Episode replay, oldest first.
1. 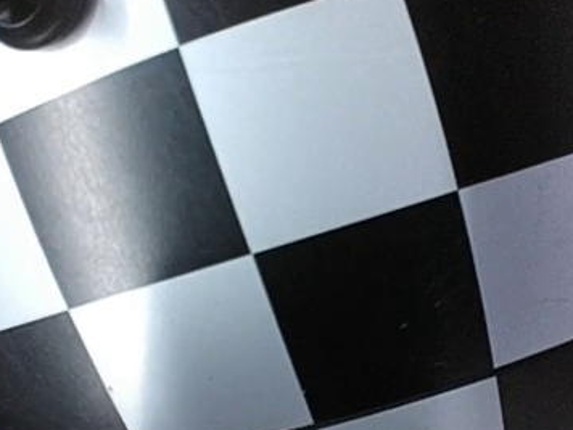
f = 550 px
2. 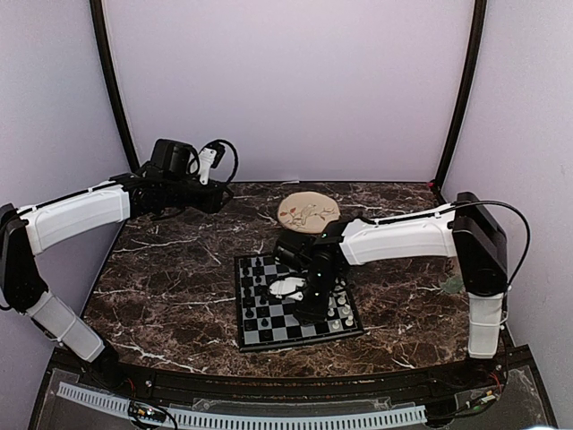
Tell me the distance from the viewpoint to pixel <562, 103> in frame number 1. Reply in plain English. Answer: Close to 75 mm.
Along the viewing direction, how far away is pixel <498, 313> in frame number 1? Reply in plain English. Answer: Somewhere near 83 mm.
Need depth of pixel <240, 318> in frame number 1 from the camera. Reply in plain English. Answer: Maybe 83 mm.
